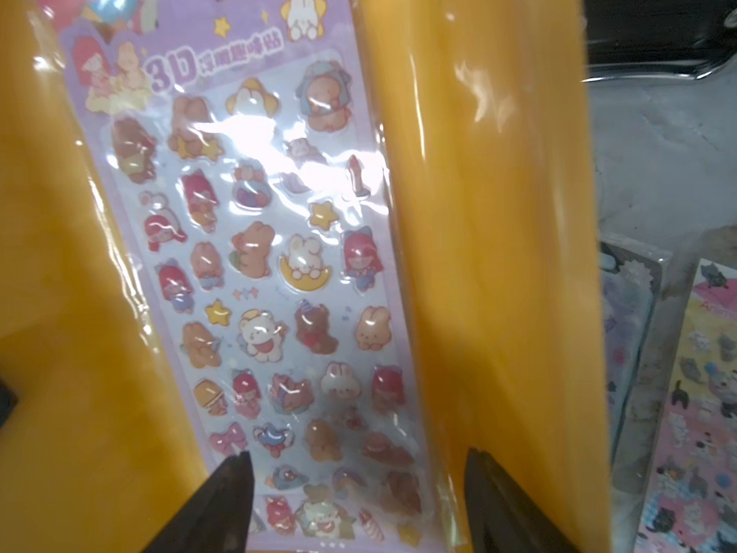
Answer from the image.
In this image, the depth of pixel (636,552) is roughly 6.9 inches.
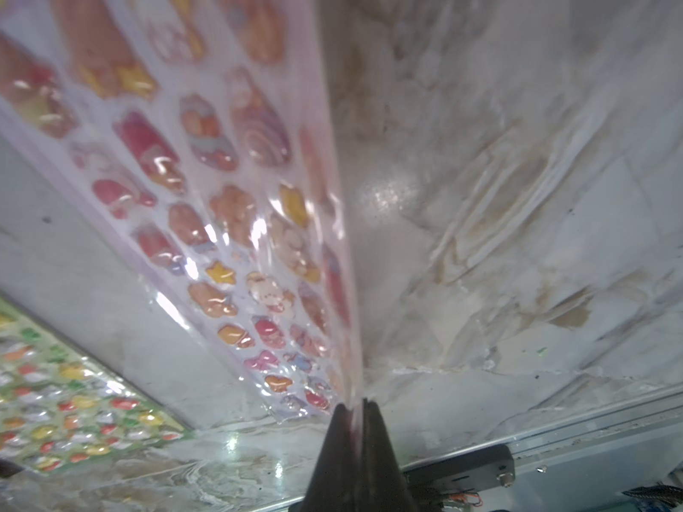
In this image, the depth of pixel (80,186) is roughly 3.2 inches.
